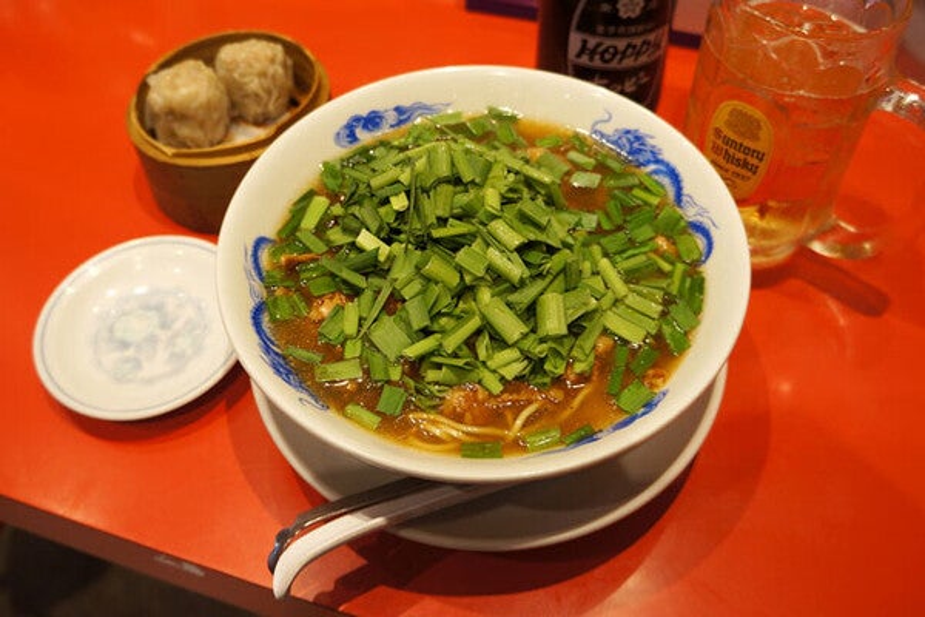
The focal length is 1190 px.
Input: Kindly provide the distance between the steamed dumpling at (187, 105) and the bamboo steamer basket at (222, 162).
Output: 1.3 inches
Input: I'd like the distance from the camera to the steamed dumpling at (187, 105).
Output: 21.5 inches
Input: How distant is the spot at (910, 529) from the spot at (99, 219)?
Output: 15.6 inches
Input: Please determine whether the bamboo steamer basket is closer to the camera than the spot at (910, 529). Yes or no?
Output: no
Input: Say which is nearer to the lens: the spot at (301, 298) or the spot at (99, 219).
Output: the spot at (301, 298)
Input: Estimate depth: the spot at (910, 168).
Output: 23.1 inches
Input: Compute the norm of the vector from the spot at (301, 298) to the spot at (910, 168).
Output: 12.4 inches
